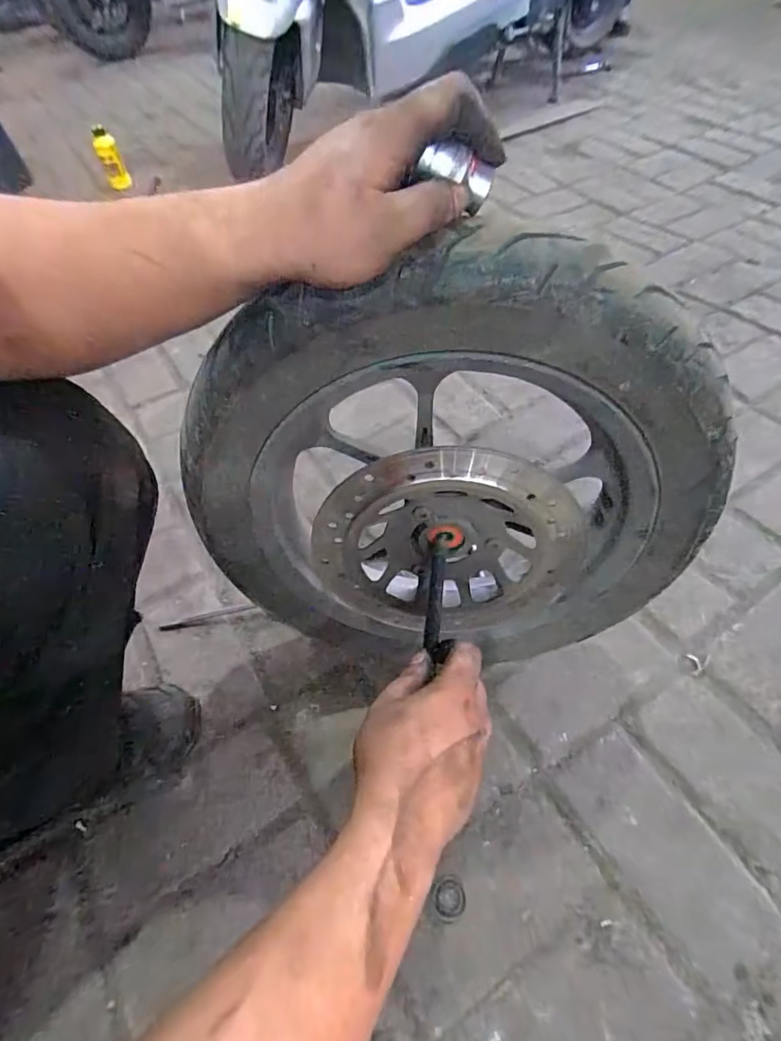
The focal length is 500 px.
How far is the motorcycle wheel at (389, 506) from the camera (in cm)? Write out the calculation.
Edge pixels: (180, 441), (737, 441)
Actual size ≈ 44.9 cm
Apparent size = 737 - 180 = 557 px
Depth = focal length × actual size / apparent size = 500 × 44.9 / 557 = 40.3 cm
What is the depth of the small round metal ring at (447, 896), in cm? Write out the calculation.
Edge pixels: (449, 875), (449, 922)
Actual size ≈ 4.4 cm
Apparent size = 922 - 875 = 47 px
Depth = focal length × actual size / apparent size = 500 × 4.4 / 47 = 46.8 cm
